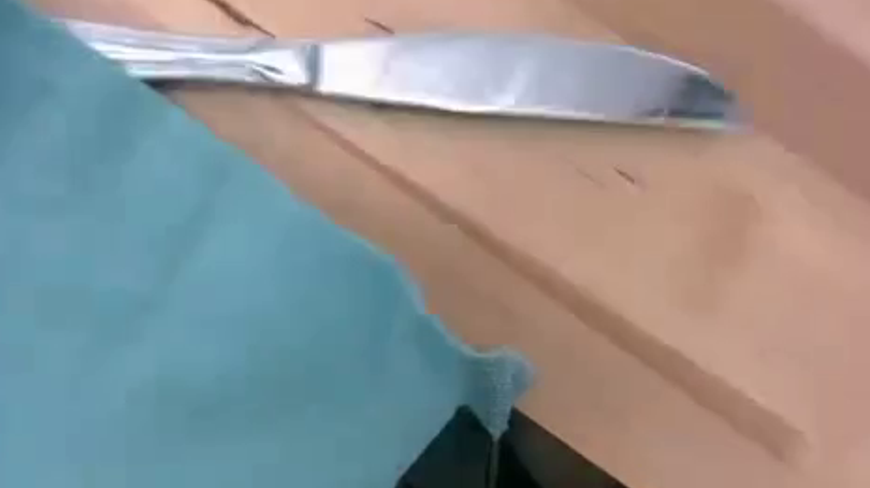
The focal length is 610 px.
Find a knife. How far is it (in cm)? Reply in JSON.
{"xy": [444, 70], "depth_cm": 15.1}
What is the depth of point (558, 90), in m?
0.153
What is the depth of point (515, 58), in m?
0.152
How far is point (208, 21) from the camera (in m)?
0.151
